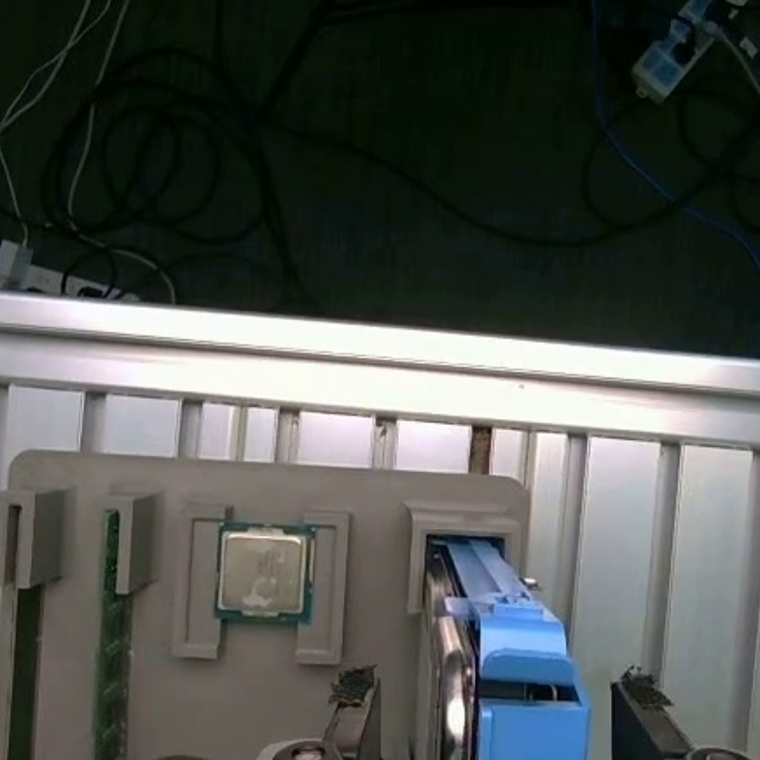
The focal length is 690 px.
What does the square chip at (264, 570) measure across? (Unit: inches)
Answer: 1.4 in
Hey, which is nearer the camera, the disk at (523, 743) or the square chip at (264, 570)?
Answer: the disk
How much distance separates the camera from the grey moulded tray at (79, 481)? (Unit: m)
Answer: 0.270 m
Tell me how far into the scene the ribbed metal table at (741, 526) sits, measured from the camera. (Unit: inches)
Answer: 11.4 in
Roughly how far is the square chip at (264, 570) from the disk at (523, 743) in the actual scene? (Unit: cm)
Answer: 15.7 cm
